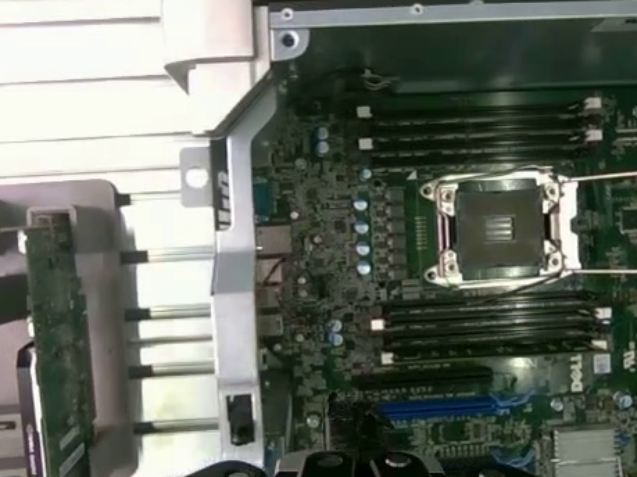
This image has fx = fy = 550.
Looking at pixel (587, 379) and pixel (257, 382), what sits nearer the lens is pixel (257, 382).
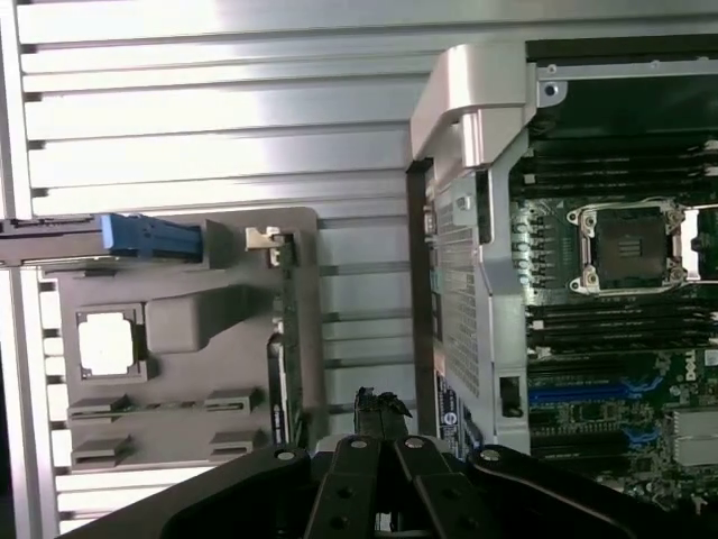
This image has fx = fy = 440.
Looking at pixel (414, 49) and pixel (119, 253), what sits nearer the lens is pixel (119, 253).
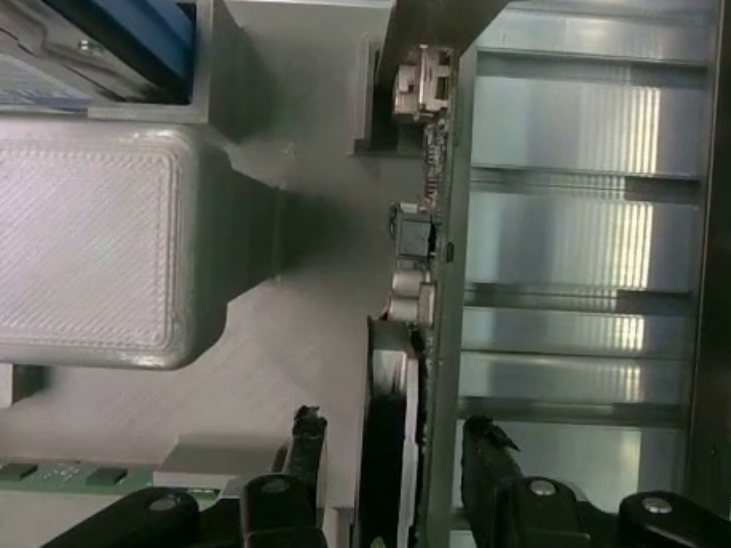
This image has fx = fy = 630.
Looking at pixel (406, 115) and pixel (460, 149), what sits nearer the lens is pixel (406, 115).
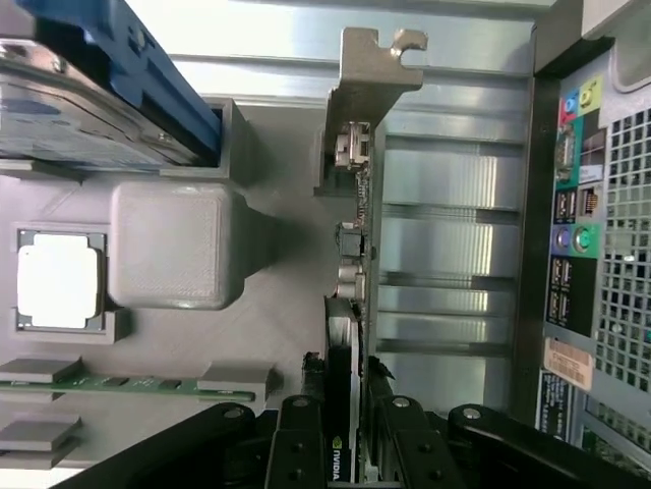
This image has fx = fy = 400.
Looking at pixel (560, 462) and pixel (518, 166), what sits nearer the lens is pixel (560, 462).
